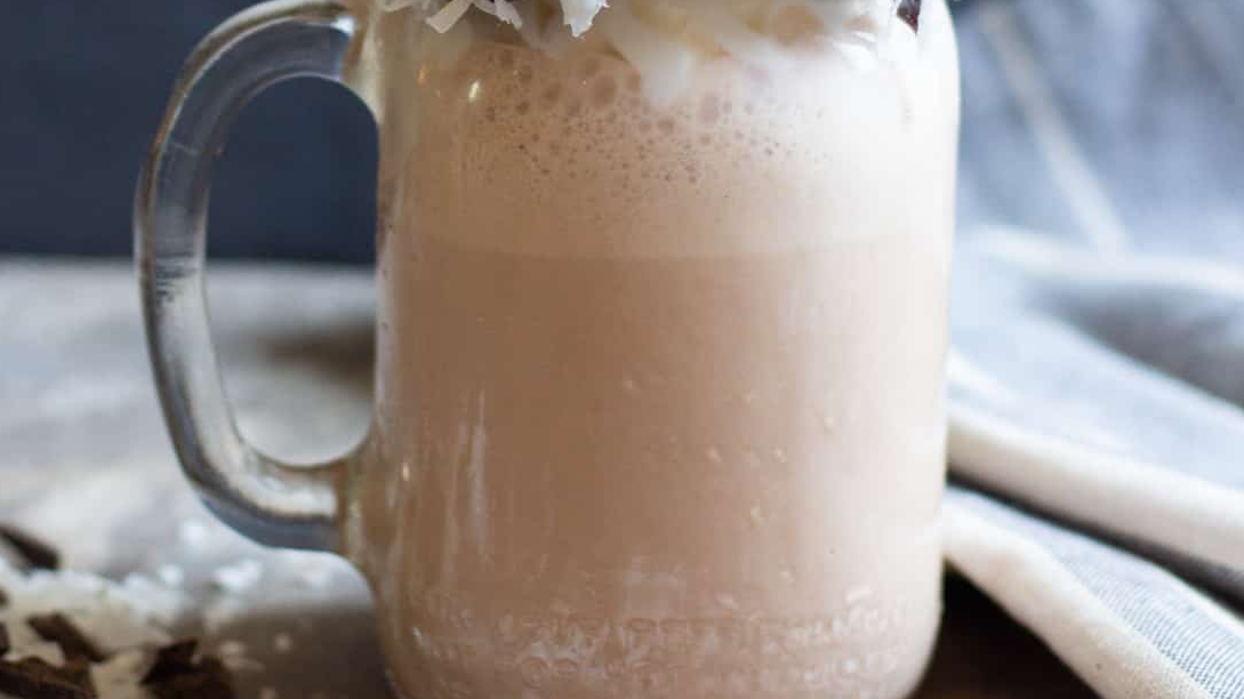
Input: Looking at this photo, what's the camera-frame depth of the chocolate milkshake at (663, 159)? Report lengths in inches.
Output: 17.8 inches
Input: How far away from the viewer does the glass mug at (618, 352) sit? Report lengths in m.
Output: 0.456 metres
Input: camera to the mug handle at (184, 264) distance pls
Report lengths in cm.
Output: 49.7 centimetres
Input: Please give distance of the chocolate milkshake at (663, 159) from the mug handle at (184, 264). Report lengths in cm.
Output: 8.6 centimetres
